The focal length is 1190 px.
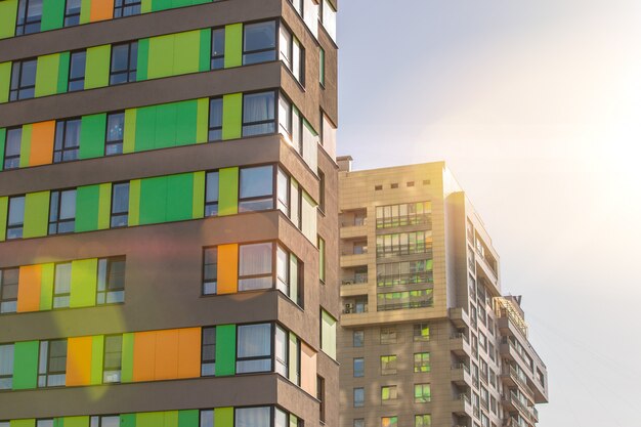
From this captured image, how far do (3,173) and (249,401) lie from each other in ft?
54.8

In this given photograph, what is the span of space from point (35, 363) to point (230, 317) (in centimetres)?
895

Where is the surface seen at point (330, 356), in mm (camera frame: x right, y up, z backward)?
(448, -6604, -55031)

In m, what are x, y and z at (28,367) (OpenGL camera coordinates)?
(-12.35, -6.49, -50.47)

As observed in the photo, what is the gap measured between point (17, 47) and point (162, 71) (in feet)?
26.2

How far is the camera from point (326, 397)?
178 ft

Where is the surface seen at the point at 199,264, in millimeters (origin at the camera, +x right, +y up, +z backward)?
(-5040, -2127, -49625)

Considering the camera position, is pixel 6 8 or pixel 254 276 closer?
pixel 254 276

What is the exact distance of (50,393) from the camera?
49531 millimetres

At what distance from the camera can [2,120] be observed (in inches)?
2186

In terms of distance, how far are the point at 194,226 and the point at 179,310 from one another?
367cm

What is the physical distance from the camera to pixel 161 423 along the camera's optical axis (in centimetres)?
4769

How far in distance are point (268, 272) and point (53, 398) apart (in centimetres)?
1035

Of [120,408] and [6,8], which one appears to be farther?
[6,8]

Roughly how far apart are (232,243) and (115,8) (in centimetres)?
1374

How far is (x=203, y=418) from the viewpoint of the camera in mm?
47406

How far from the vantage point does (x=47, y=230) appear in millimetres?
52844

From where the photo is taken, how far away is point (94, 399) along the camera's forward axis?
4888 cm

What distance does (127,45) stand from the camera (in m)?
54.7

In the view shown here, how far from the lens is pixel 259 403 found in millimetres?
46844
